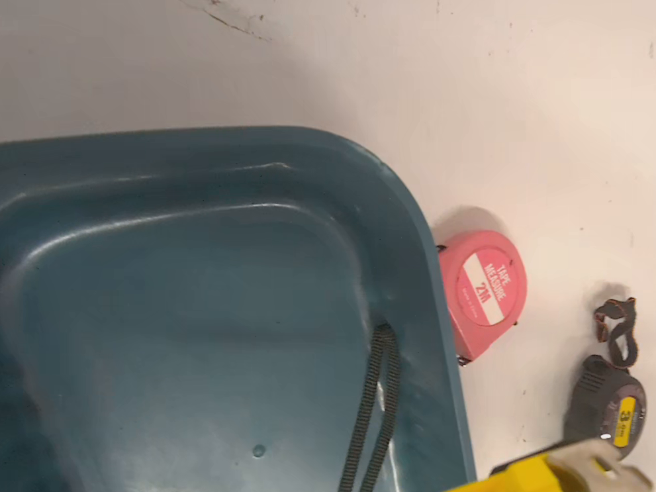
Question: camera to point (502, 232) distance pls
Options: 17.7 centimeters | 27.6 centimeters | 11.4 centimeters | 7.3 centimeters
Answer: 27.6 centimeters

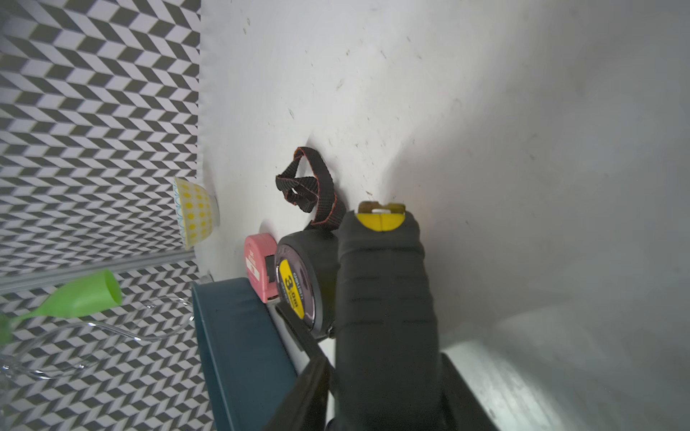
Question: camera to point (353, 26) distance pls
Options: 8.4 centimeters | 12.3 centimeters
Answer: 12.3 centimeters

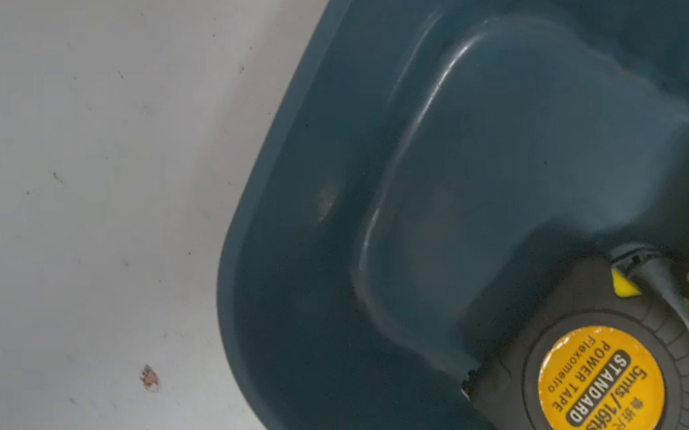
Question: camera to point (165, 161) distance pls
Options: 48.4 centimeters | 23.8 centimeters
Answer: 23.8 centimeters

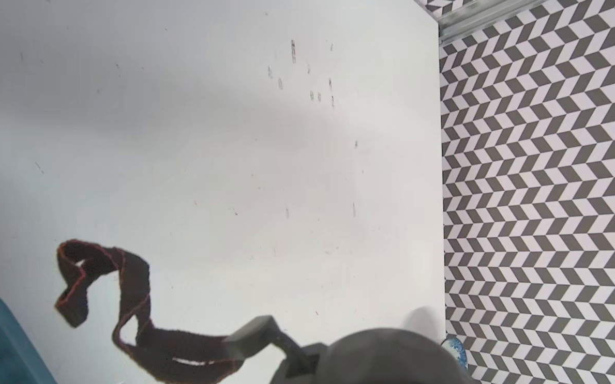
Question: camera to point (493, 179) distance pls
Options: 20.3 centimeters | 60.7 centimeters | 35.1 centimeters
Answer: 60.7 centimeters

